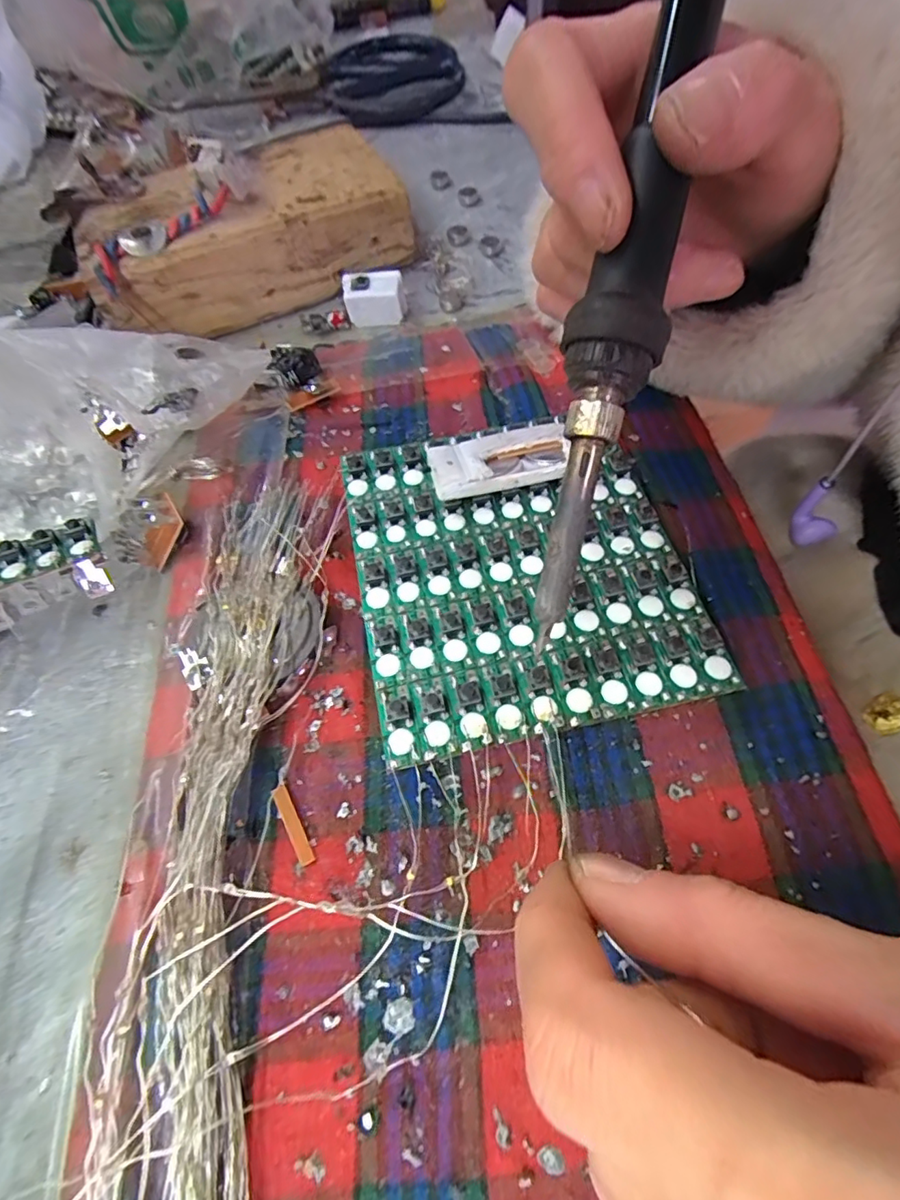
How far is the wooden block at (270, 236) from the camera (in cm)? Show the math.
Edge pixels: (85, 287), (403, 182)
Real size ≈ 15.9 cm
Size in pixels = √((403 - 85)² + (287 - 182)²) = 335 px
Focal length ≈ 550 px
Depth = focal length · real size / size in pixels = 550 · 15.9 / 335 = 26.1 cm
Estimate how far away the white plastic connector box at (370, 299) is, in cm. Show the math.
Edge pixels: (342, 299), (406, 299)
Real size ≈ 2.9 cm
Size in pixels = 406 - 342 = 64 px
Depth = focal length · real size / size in pixels = 550 · 2.9 / 64 = 24.9 cm
